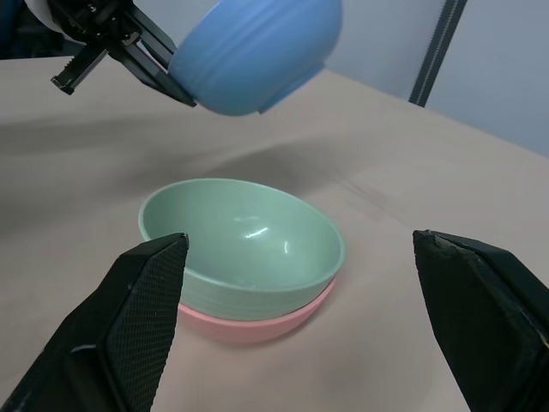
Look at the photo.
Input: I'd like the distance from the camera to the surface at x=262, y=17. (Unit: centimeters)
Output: Approximately 22.2 centimeters.
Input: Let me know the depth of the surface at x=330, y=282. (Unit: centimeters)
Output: The surface at x=330, y=282 sits about 23.0 centimeters away.
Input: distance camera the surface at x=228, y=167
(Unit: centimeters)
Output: The depth is 39.9 centimeters.
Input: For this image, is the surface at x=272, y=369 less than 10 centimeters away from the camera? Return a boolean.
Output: False
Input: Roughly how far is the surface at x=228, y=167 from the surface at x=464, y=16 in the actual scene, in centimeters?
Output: About 75.8 centimeters, straight-line.
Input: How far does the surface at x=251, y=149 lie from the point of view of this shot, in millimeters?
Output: Approximately 441 millimeters.
